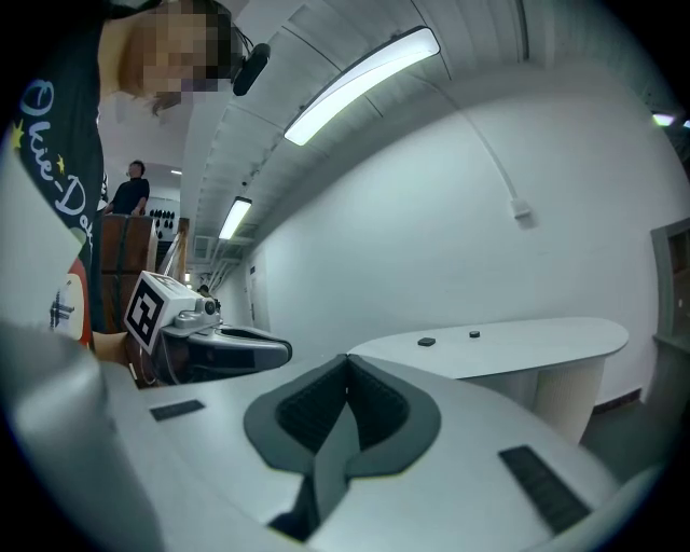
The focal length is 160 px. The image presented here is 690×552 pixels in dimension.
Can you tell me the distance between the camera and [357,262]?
4.532ft

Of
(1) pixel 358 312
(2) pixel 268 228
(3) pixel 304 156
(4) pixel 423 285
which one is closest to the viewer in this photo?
(4) pixel 423 285

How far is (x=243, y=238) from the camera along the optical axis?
2878 millimetres

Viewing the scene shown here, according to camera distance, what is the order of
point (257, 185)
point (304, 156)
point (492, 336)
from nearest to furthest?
point (492, 336), point (304, 156), point (257, 185)

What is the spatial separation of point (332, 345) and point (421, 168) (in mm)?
1736

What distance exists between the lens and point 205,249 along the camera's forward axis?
3118mm

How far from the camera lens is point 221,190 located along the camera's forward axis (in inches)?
71.41

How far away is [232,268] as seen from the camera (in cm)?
428.0

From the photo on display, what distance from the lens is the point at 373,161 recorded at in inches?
50.30

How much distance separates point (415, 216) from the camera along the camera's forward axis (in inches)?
41.46

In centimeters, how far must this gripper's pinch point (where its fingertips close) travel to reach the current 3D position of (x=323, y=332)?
167.1

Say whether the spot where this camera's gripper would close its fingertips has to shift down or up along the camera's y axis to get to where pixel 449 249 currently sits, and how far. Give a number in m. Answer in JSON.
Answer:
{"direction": "up", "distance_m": 0.197}

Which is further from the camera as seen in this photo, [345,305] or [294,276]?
[294,276]

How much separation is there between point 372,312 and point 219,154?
228.1cm

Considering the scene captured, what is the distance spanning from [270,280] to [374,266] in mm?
1961

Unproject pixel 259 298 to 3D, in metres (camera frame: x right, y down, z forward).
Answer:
(-1.679, 0.479, 2.845)

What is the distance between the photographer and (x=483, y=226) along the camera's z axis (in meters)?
0.773

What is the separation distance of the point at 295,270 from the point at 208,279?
4794mm

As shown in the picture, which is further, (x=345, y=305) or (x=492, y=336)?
(x=345, y=305)

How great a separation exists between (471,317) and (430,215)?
0.695 metres

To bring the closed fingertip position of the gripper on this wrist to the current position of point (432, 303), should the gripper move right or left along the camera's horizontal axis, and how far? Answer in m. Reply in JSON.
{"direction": "right", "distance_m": 0.552}

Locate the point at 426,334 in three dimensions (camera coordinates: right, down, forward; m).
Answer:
(0.454, 0.359, 0.859)

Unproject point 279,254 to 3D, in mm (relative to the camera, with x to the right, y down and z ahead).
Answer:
(-1016, -266, 2314)

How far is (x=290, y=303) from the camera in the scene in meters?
2.095

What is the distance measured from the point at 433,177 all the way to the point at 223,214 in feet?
10.211

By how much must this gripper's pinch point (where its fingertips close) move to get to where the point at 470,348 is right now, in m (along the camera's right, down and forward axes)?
(0.506, 0.257, 0.430)
